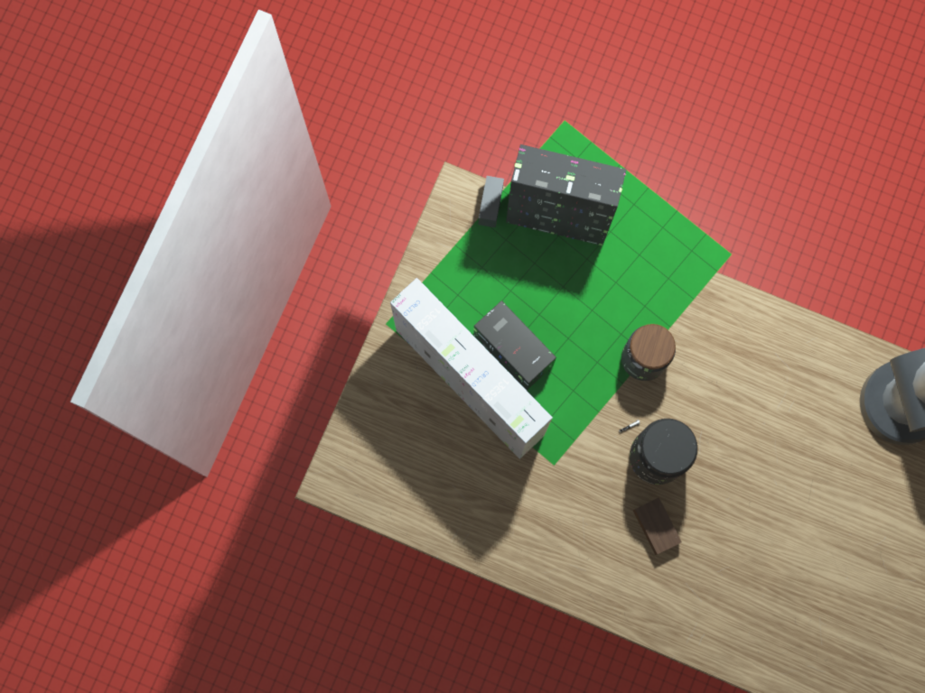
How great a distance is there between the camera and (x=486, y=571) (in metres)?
2.234

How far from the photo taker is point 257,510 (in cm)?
290.3

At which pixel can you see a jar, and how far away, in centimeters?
[649, 352], 218.7 centimeters

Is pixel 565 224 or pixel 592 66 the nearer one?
pixel 565 224

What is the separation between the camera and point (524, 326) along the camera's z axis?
222.8cm

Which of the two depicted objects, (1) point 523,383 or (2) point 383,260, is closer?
(1) point 523,383

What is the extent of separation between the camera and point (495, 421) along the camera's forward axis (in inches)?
84.88

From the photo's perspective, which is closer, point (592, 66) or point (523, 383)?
point (523, 383)

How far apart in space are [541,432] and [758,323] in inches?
16.59

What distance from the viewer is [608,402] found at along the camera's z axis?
89.88 inches

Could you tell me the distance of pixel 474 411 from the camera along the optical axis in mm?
2275

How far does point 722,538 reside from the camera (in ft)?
7.361

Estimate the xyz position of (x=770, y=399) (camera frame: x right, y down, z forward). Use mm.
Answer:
(486, 84, 2284)

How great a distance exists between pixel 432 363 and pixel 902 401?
706mm

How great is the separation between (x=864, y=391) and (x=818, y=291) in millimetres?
757

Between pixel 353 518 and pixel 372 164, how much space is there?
1.023 meters

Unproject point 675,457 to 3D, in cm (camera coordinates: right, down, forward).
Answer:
(31.4, 16.4, 213.0)

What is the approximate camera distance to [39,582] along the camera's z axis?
9.434 feet
